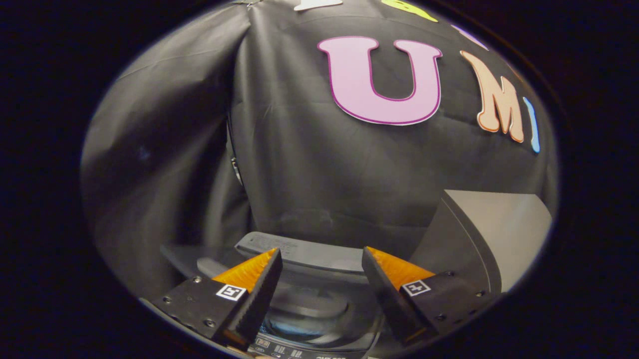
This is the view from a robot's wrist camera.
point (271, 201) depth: 40.3 cm
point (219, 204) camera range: 34.0 cm
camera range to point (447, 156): 29.4 cm
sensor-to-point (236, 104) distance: 33.9 cm
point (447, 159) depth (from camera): 29.7 cm
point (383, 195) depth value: 34.8 cm
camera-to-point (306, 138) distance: 35.9 cm
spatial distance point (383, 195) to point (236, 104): 45.6 cm
